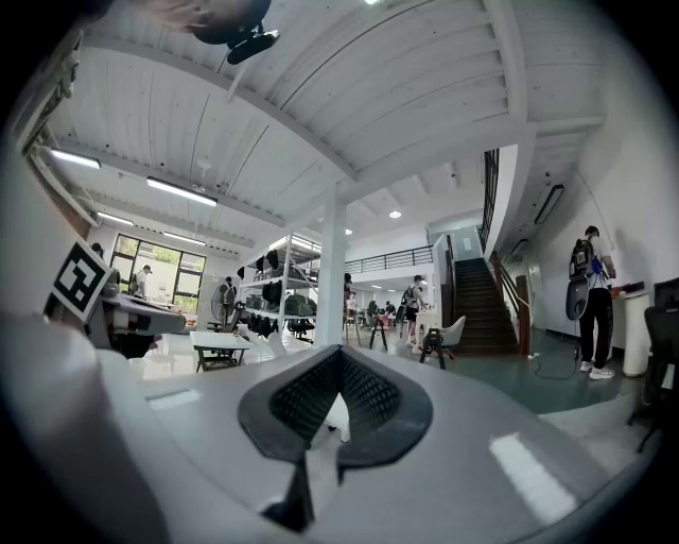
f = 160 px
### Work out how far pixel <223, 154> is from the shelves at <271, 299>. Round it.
About 194 cm

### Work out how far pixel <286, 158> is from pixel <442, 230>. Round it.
About 705 cm

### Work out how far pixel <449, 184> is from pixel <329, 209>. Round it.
About 606 cm

